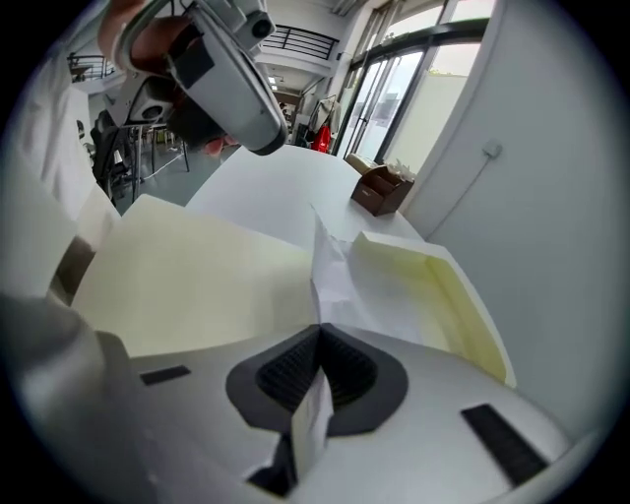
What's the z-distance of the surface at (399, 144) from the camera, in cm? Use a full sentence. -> The surface at (399, 144) has a depth from the camera of 140.1 cm.
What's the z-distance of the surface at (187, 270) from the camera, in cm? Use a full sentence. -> The surface at (187, 270) has a depth from the camera of 14.4 cm.
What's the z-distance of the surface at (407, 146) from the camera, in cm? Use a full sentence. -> The surface at (407, 146) has a depth from the camera of 130.5 cm.
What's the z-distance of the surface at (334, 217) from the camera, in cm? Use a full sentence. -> The surface at (334, 217) has a depth from the camera of 32.9 cm.
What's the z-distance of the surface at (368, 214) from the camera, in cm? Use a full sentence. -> The surface at (368, 214) has a depth from the camera of 39.1 cm.
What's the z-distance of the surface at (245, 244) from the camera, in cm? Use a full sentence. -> The surface at (245, 244) has a depth from the camera of 20.0 cm.
